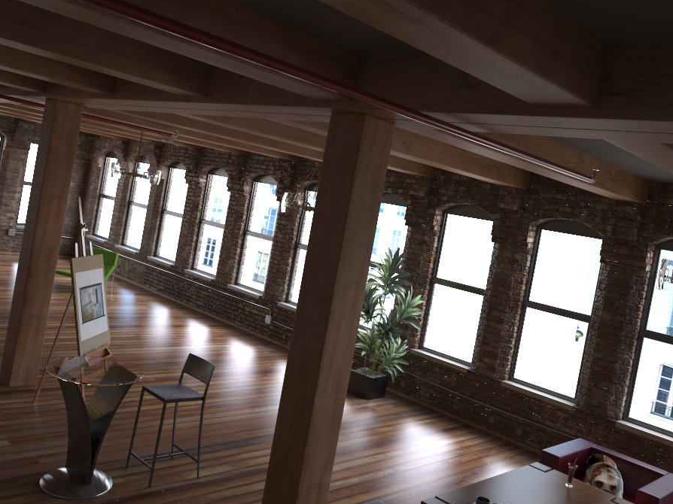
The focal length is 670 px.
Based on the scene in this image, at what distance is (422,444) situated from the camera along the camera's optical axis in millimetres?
7689

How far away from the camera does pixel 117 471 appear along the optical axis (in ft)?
18.7

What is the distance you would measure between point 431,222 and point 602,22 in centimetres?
686

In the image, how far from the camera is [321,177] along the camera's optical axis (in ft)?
13.6

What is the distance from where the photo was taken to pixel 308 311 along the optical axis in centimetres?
414

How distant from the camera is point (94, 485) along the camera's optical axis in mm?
5250

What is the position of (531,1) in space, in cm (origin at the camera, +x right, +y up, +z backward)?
(69, 89, -232)

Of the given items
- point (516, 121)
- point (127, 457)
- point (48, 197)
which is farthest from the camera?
point (48, 197)

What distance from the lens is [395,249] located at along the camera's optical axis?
1007 centimetres

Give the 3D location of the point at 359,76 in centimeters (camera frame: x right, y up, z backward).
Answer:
(13, 102, -382)

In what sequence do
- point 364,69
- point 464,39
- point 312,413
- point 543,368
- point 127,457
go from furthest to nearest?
1. point 543,368
2. point 127,457
3. point 312,413
4. point 364,69
5. point 464,39

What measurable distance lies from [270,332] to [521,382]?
4677 mm

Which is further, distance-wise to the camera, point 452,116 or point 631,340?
point 631,340

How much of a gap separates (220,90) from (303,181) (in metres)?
6.50

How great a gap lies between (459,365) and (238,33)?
663cm

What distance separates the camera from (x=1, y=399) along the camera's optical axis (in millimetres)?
6803

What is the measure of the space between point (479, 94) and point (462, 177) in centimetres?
589

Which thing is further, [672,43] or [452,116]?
[452,116]

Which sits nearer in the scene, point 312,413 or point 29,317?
point 312,413

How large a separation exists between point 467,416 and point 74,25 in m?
6.79

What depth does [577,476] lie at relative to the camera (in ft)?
21.5

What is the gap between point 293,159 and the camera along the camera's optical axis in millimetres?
11327

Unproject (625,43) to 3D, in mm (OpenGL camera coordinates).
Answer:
(1198, 866, -2711)
